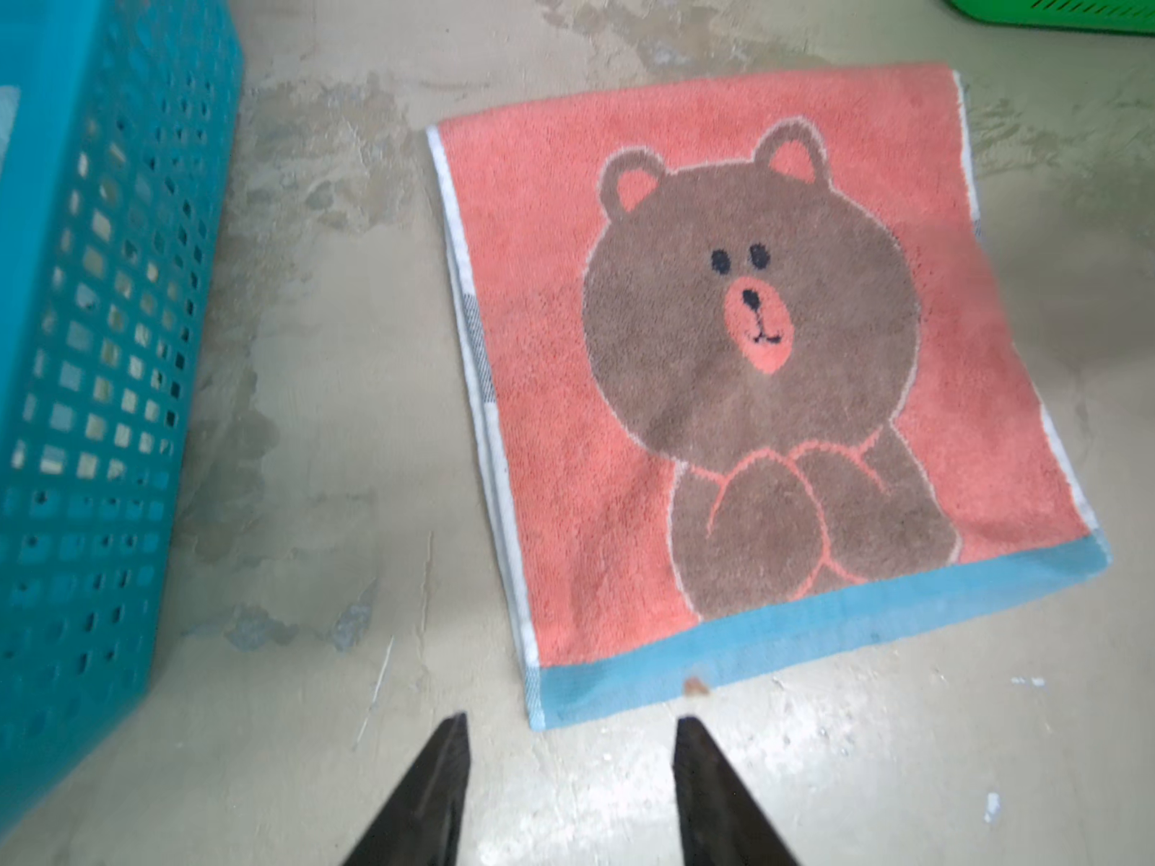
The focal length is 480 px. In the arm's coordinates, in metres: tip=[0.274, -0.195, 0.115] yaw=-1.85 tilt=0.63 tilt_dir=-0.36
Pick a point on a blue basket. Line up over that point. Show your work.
Blue basket: pixel (44, 482)
Going straight down, the gripper lands at: (552, 597)
Offset right in the picture ≈ -0.132 m
Offset up in the picture ≈ 0.040 m
Picture right, in the arm's axes = (cos(yaw), sin(yaw)) = (cos(-1.85), sin(-1.85)) = (-0.276, -0.961)
Picture up, in the arm's axes = (-sin(yaw), cos(yaw)) = (0.961, -0.276)
Move = offset right · picture right + offset up · picture up = -0.132 · (-0.276, -0.961) + 0.040 · (0.961, -0.276) = (0.075, 0.116) m
Target = tip + move = (0.274, -0.195) + (0.075, 0.116) = (0.349, -0.079) m
Length of the move = √(0.075² + 0.116²) = 0.138 m
Already lined up (within 0.02 m)? 0.138 ≥ 0.02, so no
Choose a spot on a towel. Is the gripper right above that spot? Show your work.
Towel: pixel (775, 467)
Going straight down, the gripper lands at: (552, 597)
Offset right in the picture ≈ 0.100 m
Offset up in the picture ≈ 0.050 m
Picture right, in the arm's axes = (cos(yaw), sin(yaw)) = (cos(-1.85), sin(-1.85)) = (-0.276, -0.961)
Picture up, in the arm's axes = (-sin(yaw), cos(yaw)) = (0.961, -0.276)
Move = offset right · picture right + offset up · picture up = 0.100 · (-0.276, -0.961) + 0.050 · (0.961, -0.276) = (0.020, -0.110) m
Target = tip + move = (0.274, -0.195) + (0.020, -0.110) = (0.294, -0.305) m
Length of the move = √(0.020² + (-0.110)²) = 0.112 m
Lined up (within 0.02 m)? 0.112 ≥ 0.02, so no
